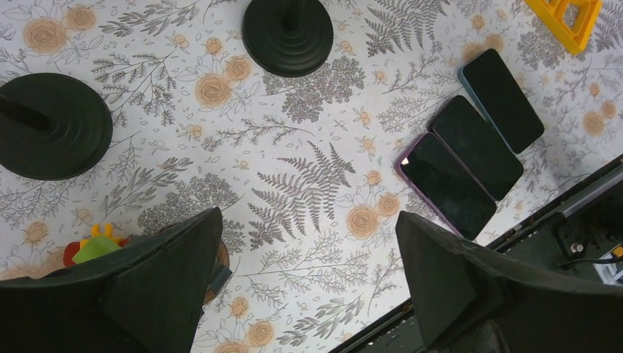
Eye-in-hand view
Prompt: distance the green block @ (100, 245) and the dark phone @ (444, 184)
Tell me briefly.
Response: About 389 millimeters apart.

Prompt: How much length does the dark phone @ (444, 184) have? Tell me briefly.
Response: It comes to about 143 millimeters.

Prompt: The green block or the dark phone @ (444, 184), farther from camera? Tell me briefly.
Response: The dark phone is farther.

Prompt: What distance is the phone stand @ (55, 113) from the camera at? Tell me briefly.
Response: Its depth is about 318 millimeters.

